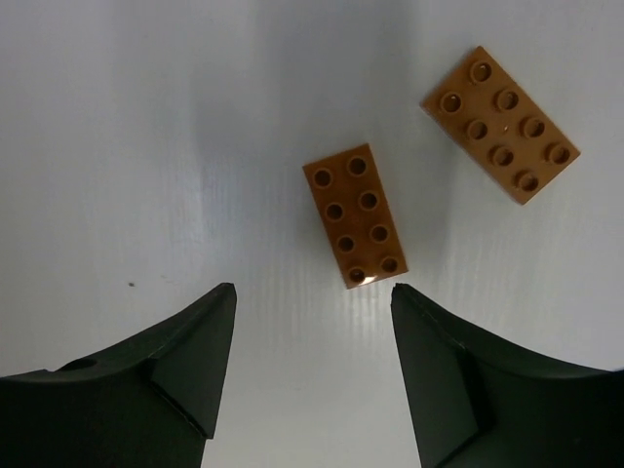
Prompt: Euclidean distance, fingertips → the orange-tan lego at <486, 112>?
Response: It measures 10.4 centimeters.

